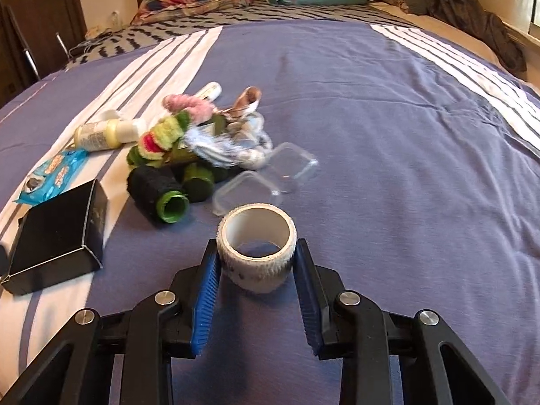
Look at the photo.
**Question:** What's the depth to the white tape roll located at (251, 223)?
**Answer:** 12.7 cm

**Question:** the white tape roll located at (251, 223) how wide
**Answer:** 3.2 cm

